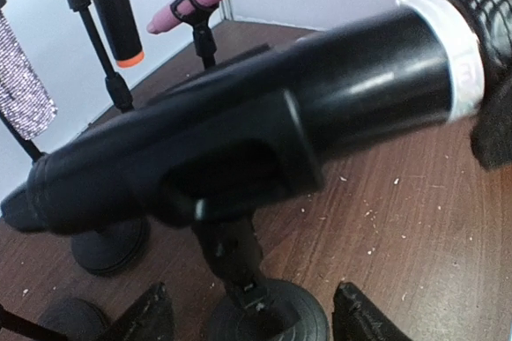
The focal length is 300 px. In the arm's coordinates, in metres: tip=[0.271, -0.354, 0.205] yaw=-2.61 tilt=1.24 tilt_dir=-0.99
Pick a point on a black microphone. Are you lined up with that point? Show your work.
Black microphone: pixel (233, 141)
Spot straight below the gripper: below the image
Offset right in the image ≈ 0.003 m
Offset up in the image ≈ 0.020 m
Image right, in the arm's axes = (cos(yaw), sin(yaw)) = (cos(-2.61), sin(-2.61)) = (-0.862, -0.507)
Image up, in the arm's axes = (-sin(yaw), cos(yaw)) = (0.507, -0.862)
Move = offset right × image right + offset up × image up = 0.003 × (-0.862, -0.507) + 0.020 × (0.507, -0.862) = (0.008, -0.019) m
Goal = tip + move = (0.271, -0.354) + (0.008, -0.019) = (0.279, -0.373) m
Distance to move = √(0.008² + (-0.019)²) = 0.021 m
Lined up (within 0.02 m)? 0.021 ≥ 0.02, so no
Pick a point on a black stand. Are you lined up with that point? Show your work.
Black stand: pixel (288, 323)
Spot straight below the gripper: below the image
Offset right in the image ≈ 0.007 m
Offset up in the image ≈ 0.026 m
Image right, in the arm's axes = (cos(yaw), sin(yaw)) = (cos(-2.61), sin(-2.61)) = (-0.862, -0.507)
Image up, in the arm's axes = (-sin(yaw), cos(yaw)) = (0.507, -0.862)
Move = offset right × image right + offset up × image up = 0.007 × (-0.862, -0.507) + 0.026 × (0.507, -0.862) = (0.007, -0.026) m
Goal = tip + move = (0.271, -0.354) + (0.007, -0.026) = (0.278, -0.380) m
Distance to move = √(0.007² + (-0.026)²) = 0.027 m
Lined up (within 0.02 m)? 0.027 ≥ 0.02, so no
